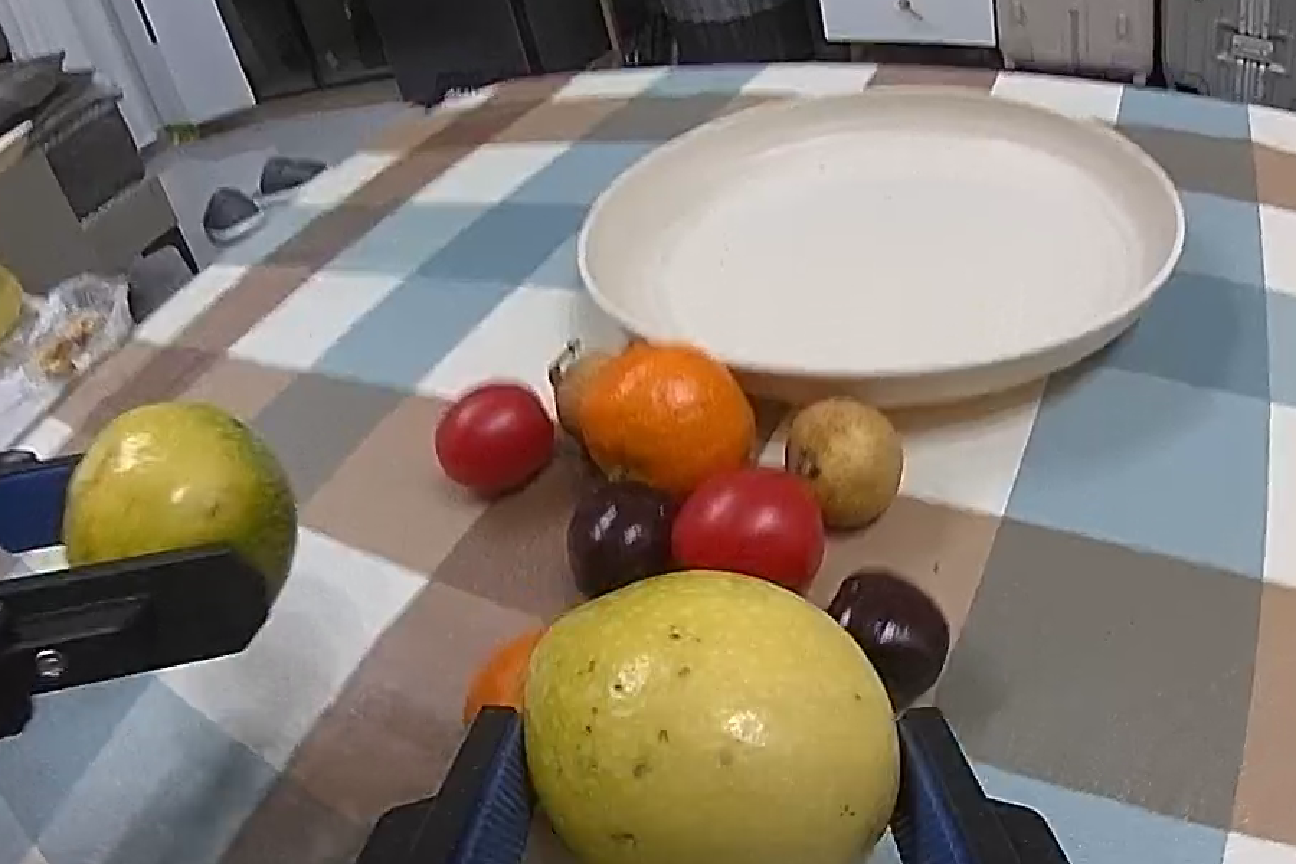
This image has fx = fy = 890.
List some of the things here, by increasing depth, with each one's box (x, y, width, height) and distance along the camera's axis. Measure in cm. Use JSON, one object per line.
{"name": "red cherry tomato", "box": [671, 467, 154, 126], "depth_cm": 17.8}
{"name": "red cherry tomato", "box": [435, 383, 121, 114], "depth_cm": 22.7}
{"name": "white plate", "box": [579, 89, 606, 316], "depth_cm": 28.9}

